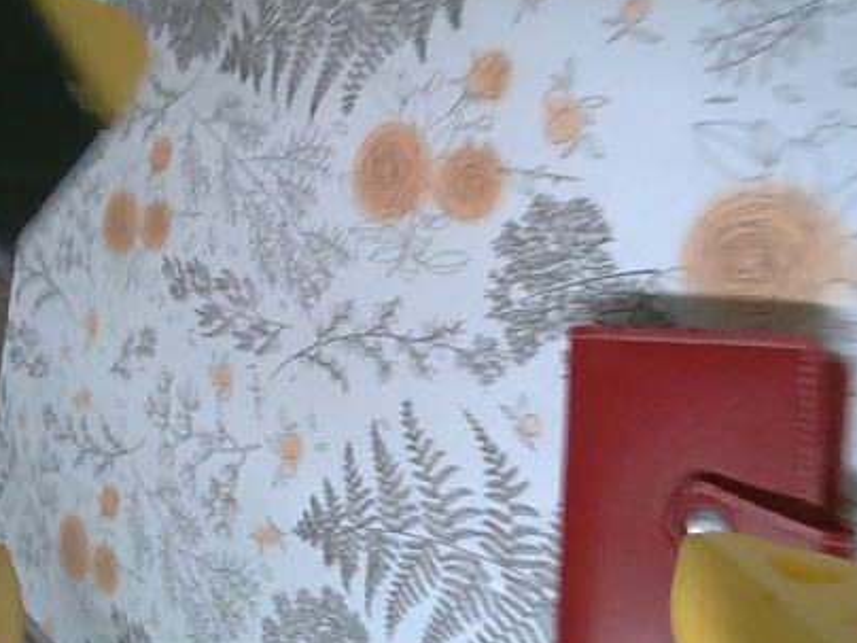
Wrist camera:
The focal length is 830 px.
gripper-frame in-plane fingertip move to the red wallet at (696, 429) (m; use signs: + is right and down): 0.10, 0.07
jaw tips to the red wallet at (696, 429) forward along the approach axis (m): 0.11
